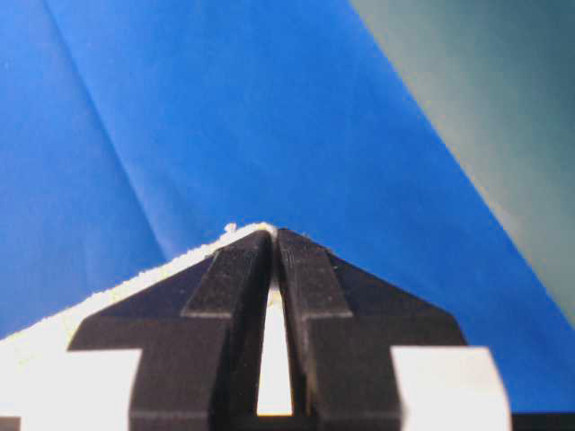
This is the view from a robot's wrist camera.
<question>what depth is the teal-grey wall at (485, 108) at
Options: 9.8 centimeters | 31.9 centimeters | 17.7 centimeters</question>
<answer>31.9 centimeters</answer>
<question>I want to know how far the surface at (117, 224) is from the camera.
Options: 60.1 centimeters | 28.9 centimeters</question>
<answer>28.9 centimeters</answer>
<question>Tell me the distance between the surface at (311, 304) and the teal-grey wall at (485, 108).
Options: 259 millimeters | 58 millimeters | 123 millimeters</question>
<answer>259 millimeters</answer>
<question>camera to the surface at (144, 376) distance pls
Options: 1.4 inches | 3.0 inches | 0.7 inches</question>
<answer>3.0 inches</answer>
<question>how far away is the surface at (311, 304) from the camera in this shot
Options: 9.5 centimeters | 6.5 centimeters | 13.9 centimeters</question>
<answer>9.5 centimeters</answer>
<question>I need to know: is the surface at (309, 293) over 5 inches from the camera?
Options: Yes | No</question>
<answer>No</answer>
